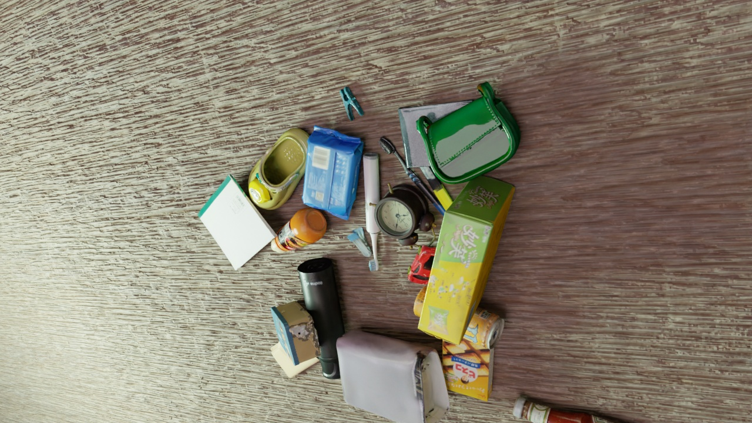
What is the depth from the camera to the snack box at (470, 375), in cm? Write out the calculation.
Opposite edges: (481, 349), (482, 400)
Physical size across the line of sight ≈ 9.1 cm
Size in pixels = √((482 - 481)² + (400 - 349)²) = 51 px
Focal length ≈ 540 px
Depth = focal length × physical size / size in pixels = 540 × 9.1 / 51 = 96.4 cm
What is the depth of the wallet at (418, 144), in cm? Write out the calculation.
Opposite edges: (470, 101), (408, 166)
Physical size across the line of sight ≈ 13.8 cm
Size in pixels = √((470 - 408)² + (166 - 101)²) = 90 px
Depth = focal length × physical size / size in pixels = 540 × 13.8 / 90 = 82.8 cm
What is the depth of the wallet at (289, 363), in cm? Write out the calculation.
Opposite edges: (277, 342), (300, 373)
Physical size across the line of sight ≈ 8.3 cm
Size in pixels = √((300 - 277)² + (373 - 342)²) = 39 px
Depth = focal length × physical size / size in pixels = 540 × 8.3 / 39 = 114.9 cm
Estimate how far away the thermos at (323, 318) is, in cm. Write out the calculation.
Opposite edges: (314, 258), (338, 378)
Physical size across the line of sight ≈ 24.2 cm
Size in pixels = √((338 - 314)² + (378 - 258)²) = 122 px
Depth = focal length × physical size / size in pixels = 540 × 24.2 / 122 = 107.1 cm
